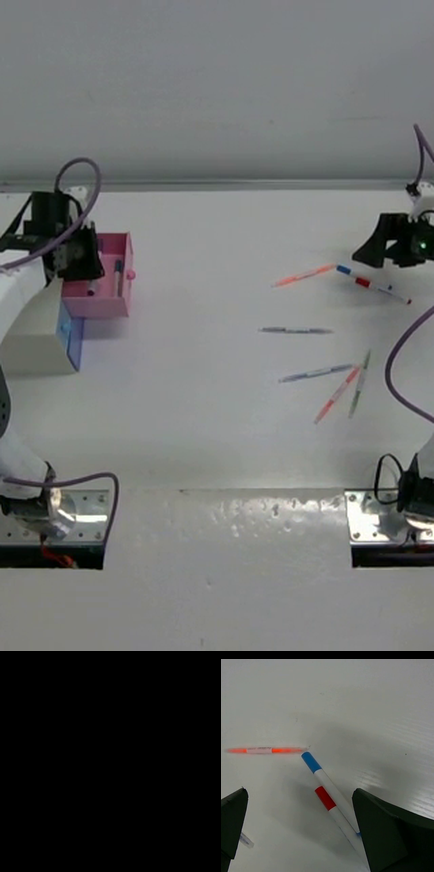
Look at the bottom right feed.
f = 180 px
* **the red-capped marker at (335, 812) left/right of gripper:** right
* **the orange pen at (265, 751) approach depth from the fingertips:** 110 millimetres
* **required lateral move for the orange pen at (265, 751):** left
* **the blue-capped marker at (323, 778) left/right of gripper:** right
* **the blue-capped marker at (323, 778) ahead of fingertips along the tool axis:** 52 millimetres
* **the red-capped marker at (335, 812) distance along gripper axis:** 14 millimetres
